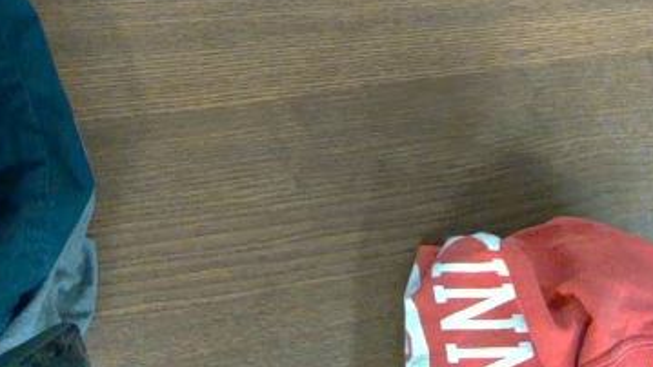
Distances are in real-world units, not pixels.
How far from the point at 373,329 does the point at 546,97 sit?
0.584 ft

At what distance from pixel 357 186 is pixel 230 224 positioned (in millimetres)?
73

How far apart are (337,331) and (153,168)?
13.1 centimetres

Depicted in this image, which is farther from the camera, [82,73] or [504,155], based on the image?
[504,155]

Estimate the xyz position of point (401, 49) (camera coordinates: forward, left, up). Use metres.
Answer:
(0.351, -0.045, 0.081)

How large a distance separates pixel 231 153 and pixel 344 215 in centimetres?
7.1

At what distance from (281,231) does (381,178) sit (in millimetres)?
64

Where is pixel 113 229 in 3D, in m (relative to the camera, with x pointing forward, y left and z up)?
(0.317, 0.109, -0.023)

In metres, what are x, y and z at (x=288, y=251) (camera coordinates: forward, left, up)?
(0.327, 0.020, -0.036)

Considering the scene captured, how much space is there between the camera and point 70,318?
290mm

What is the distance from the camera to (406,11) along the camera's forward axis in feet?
1.16

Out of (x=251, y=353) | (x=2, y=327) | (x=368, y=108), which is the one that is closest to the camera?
(x=2, y=327)

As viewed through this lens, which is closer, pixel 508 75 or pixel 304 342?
pixel 304 342

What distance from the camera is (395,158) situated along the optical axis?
13.45 inches

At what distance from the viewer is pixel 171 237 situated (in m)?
0.32

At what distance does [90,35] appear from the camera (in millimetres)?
327

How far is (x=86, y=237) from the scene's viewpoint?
0.31 metres

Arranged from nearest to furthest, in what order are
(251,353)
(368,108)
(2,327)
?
(2,327), (251,353), (368,108)

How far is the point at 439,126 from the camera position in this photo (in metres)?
0.35

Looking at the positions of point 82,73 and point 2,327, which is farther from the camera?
point 82,73

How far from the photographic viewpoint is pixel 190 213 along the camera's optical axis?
12.70 inches

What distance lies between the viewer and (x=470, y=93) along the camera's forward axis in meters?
0.35

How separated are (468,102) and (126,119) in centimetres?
19.5
